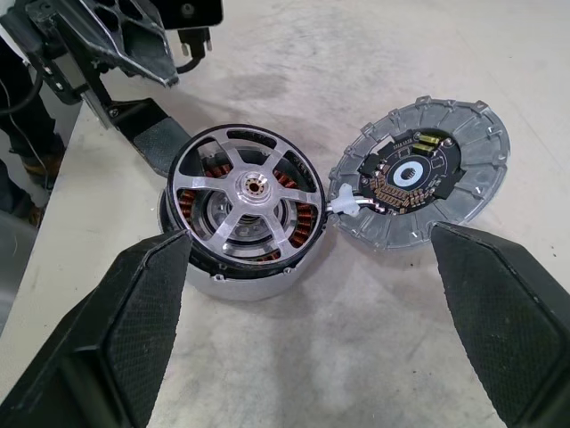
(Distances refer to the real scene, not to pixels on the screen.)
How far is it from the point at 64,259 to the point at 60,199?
0.046 metres

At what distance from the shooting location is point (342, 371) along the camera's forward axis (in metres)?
0.168

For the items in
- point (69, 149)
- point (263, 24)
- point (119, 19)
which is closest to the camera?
point (119, 19)

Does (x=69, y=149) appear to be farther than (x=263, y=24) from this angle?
No

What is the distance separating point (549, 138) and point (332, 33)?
224 millimetres

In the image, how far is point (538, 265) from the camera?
7.0 centimetres

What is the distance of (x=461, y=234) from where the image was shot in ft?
0.286

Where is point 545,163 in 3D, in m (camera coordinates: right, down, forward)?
(0.201, -0.036, 0.264)

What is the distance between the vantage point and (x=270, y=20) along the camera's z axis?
14.73 inches

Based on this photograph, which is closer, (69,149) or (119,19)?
(119,19)

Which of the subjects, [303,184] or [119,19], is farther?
[303,184]

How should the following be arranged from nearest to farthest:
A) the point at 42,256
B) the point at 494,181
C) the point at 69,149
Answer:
the point at 494,181 → the point at 42,256 → the point at 69,149

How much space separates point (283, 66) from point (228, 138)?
16.2cm

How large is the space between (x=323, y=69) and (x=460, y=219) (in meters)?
0.223

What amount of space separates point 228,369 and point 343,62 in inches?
11.30

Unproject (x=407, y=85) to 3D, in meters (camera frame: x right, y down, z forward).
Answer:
(0.114, -0.115, 0.317)

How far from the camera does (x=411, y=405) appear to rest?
0.526 feet

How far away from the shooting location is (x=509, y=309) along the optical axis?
6.7cm

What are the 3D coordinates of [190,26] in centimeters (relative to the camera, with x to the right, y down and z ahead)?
(-5.5, -11.1, 20.8)

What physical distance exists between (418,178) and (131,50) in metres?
0.139

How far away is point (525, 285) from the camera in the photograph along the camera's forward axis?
6.4 cm

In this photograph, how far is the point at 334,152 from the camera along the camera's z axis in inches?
10.22

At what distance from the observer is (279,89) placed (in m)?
0.302
